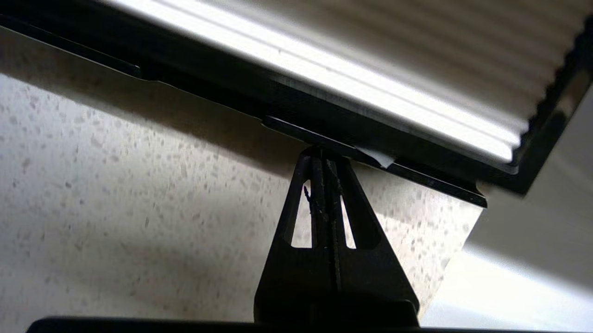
[request] How far into the scene is point (141,101), counting from the camera? A rough figure will do.
[reply] 16 centimetres
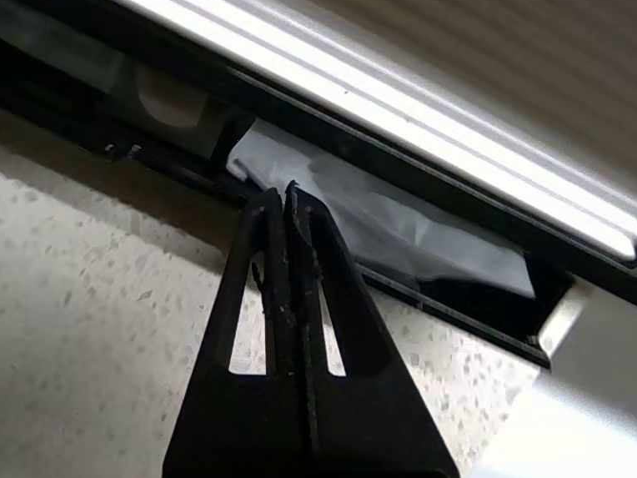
[request] How far into the scene is the paler sachet at (55,44), counting from the camera? A rough figure will do.
[reply] 15 centimetres
